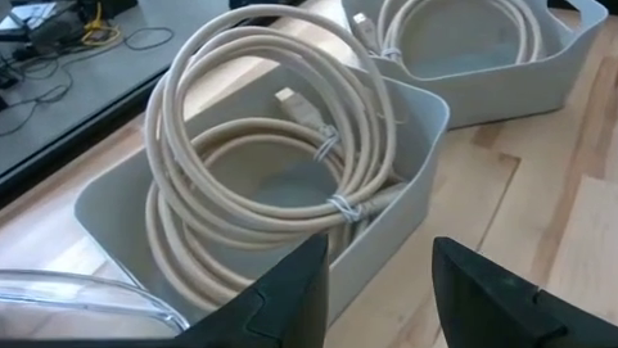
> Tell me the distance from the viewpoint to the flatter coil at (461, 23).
about 0.414 m
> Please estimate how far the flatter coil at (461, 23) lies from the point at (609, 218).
about 0.243 m
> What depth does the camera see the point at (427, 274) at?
about 0.256 m
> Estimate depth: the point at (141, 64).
about 2.992 m
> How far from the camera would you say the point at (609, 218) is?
about 0.260 m
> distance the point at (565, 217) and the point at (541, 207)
about 0.017 m
